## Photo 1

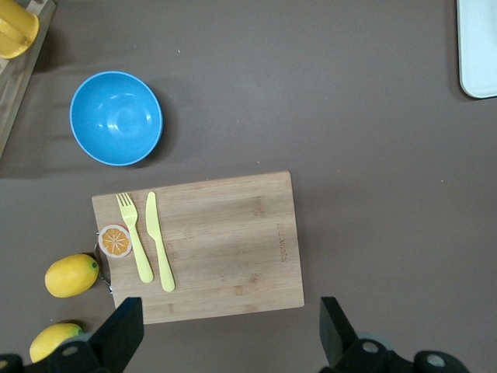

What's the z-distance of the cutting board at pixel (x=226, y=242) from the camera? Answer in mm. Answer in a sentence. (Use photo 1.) The range from the camera to the cutting board at pixel (x=226, y=242) is 505 mm.
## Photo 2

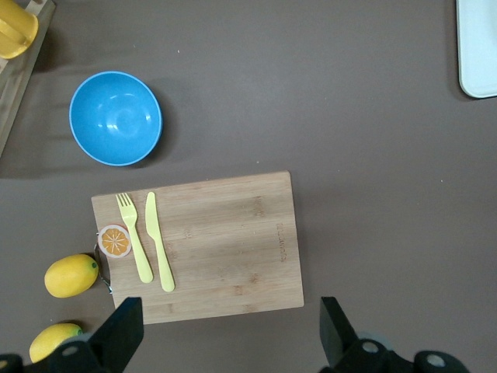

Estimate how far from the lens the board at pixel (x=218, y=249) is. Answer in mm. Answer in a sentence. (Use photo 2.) Relative to the camera, the board at pixel (x=218, y=249) sits at a depth of 508 mm.
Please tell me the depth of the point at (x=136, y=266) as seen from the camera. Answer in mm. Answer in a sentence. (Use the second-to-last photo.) Judging by eye, the point at (x=136, y=266) is 513 mm from the camera.
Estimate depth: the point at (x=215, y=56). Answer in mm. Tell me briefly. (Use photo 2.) The depth of the point at (x=215, y=56) is 472 mm.
